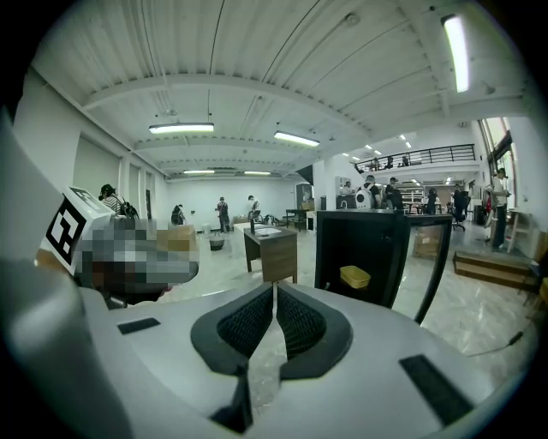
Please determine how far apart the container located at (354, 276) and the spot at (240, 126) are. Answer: 3.24 meters
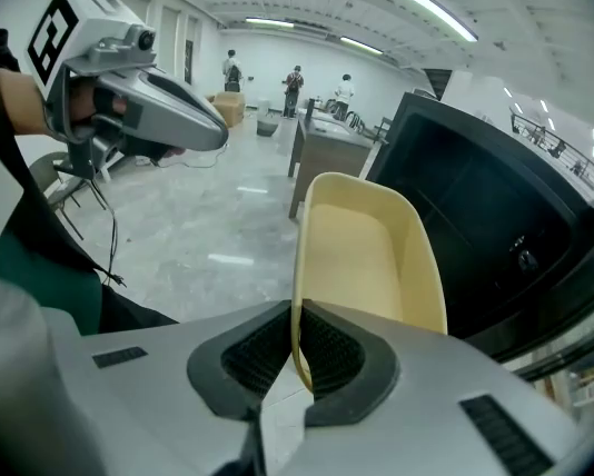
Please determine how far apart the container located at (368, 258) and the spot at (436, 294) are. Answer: 0.07 meters
